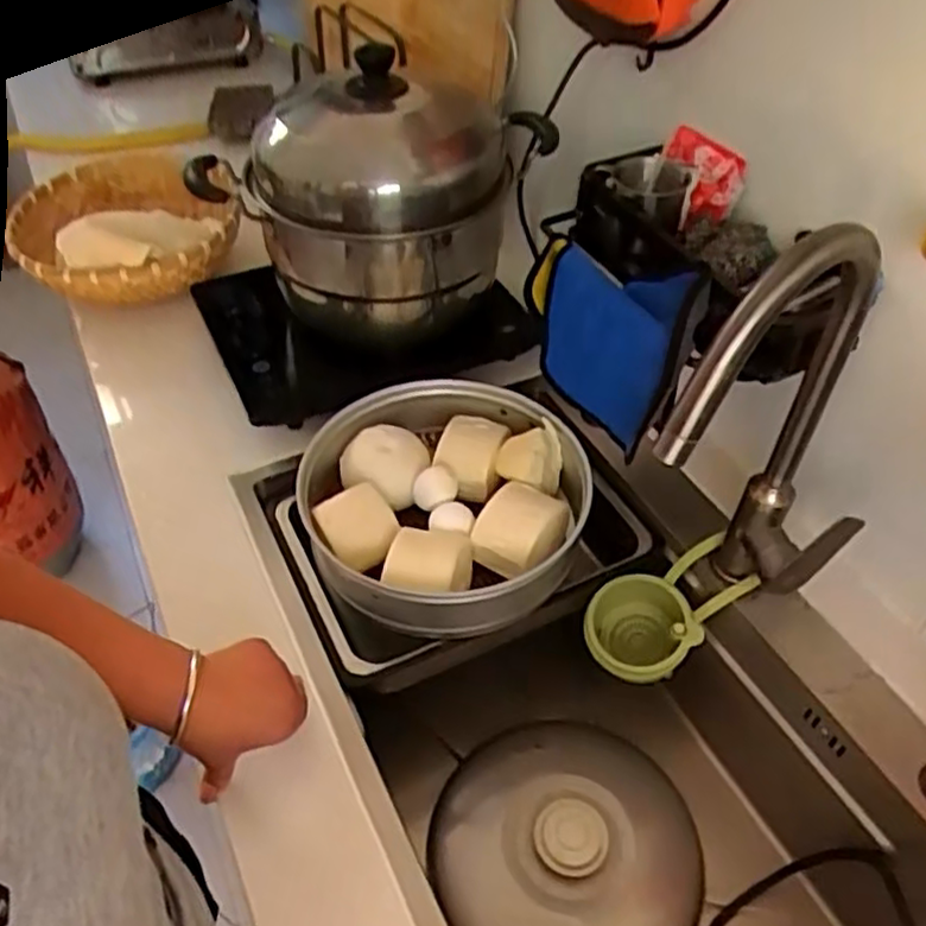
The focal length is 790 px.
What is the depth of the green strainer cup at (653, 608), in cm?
78.6
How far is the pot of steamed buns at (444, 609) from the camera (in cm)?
78.6
